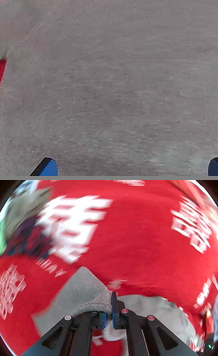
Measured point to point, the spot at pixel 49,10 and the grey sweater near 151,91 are 6.6 inches apart.
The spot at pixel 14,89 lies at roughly 7.2 inches from the camera.
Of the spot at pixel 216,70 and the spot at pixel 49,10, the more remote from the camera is the spot at pixel 49,10.
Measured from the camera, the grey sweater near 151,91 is 6.4 inches away.
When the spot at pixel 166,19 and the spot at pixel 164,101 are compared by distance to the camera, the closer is the spot at pixel 164,101.
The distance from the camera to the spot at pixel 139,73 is 6.7 inches.
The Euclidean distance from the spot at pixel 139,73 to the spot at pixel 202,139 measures 3.4 inches.
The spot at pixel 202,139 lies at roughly 5.6 inches from the camera.
